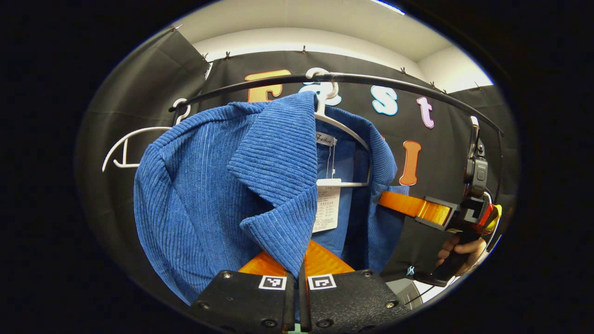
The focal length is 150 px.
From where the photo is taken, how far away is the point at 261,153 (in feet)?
0.332

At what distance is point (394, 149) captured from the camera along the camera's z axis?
66.3cm

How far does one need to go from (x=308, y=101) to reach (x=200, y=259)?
20.1 centimetres

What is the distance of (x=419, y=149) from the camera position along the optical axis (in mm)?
651

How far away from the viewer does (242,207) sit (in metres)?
0.117

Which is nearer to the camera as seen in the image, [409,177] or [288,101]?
[288,101]

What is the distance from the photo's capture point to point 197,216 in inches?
3.84

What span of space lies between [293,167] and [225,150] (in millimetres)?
62

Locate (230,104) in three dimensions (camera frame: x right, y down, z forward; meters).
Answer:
(-0.061, -0.068, 0.115)

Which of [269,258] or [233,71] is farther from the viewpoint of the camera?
[233,71]

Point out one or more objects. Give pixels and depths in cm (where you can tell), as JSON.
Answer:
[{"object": "dark curved rail", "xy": [394, 83], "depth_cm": 14.5}, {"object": "empty white hanger", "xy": [125, 146]}, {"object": "blue corduroy jacket", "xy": [204, 185], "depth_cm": 10.2}, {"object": "paper tag", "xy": [327, 206], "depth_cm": 20.6}]

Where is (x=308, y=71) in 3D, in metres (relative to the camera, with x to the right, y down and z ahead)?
(0.017, -0.156, 0.167)

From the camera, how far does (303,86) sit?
2.230 feet

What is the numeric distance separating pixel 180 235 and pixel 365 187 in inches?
10.24

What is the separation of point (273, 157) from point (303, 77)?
0.162 m

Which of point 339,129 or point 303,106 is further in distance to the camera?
point 339,129

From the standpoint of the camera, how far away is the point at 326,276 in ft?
0.215

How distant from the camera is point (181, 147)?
9.5cm
